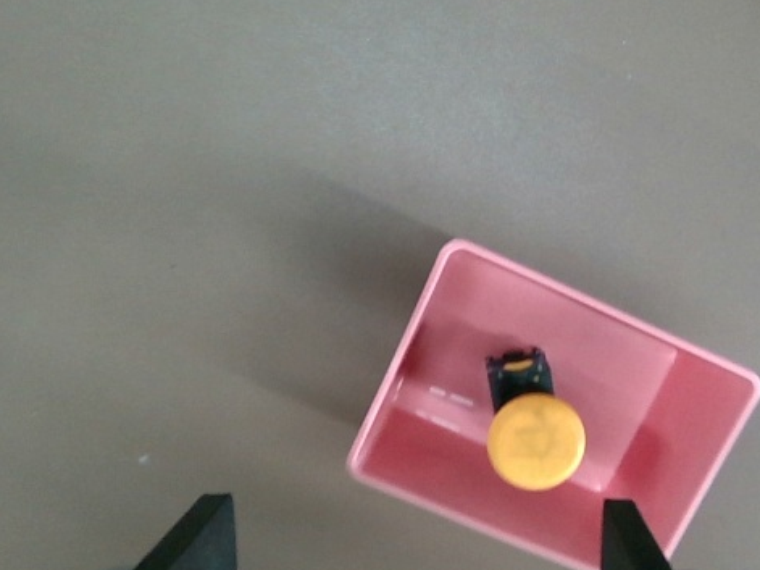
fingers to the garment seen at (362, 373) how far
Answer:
I don't see any garment in this image.
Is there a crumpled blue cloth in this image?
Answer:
Nope
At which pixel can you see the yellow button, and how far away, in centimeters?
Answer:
(534, 441), 24.5 centimetres
